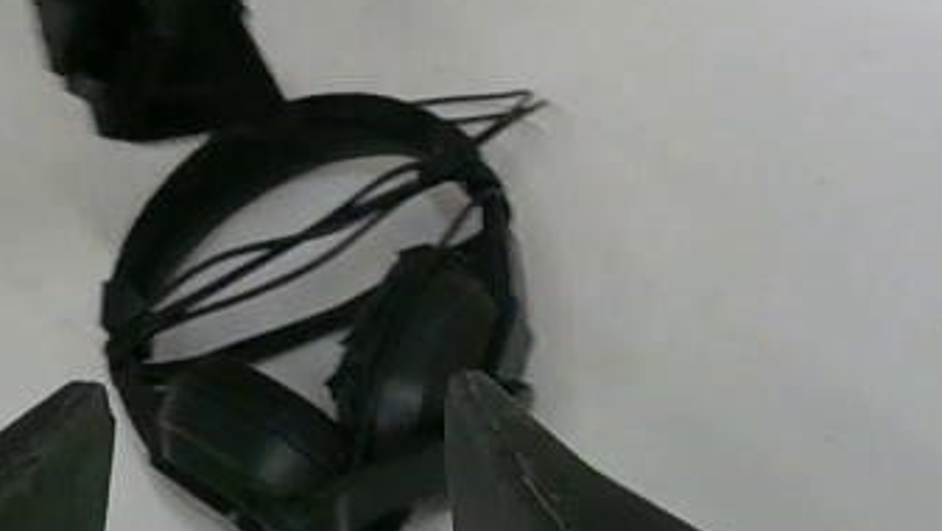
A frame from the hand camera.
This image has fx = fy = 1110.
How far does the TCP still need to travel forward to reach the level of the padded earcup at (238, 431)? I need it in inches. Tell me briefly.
4.1 inches or so.
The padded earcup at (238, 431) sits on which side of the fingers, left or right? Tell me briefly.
Left, no doubt.
